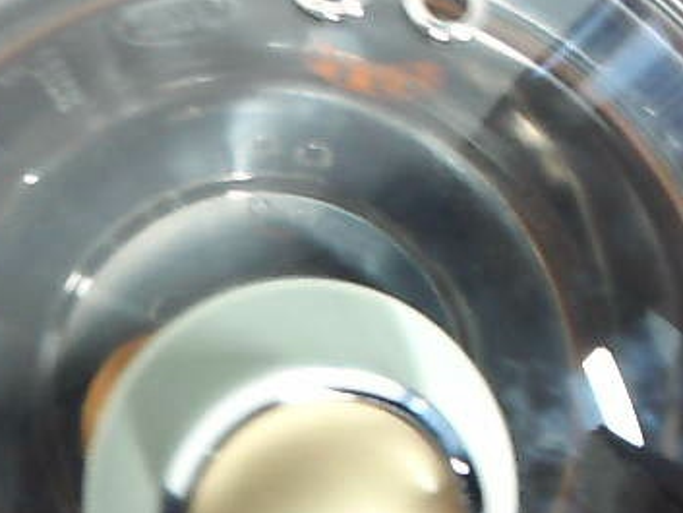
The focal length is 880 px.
- From the camera, how far is point [12, 28], in m? Tell me briefly.
- It's about 0.174 meters away.
- Which is the far one, point [213, 359] or point [22, 268]? Tell me briefly.
- I'd go with point [22, 268].
- Give the depth of point [591, 159] relative to the camera. Give it in m. Tell me briefly.
- Depth: 0.215 meters.
- I want to know how far point [120, 322] is from point [157, 157]. Give it in m. Tell me briefly.
- 0.052 meters or so.
- How far back from the lens is point [237, 337], in m? Tell me briefly.
- Depth: 0.132 meters.
- how far point [237, 337] from point [12, 28]
Give it in m. Tell me briefly.
- Estimated: 0.088 meters.
- What is the true 3D distance from point [22, 268] to point [213, 359], in m? Tell me briefly.
- ~0.131 meters
- Depth estimate for point [157, 157], please. Give it in m. Tell me briefly.
- 0.247 meters.
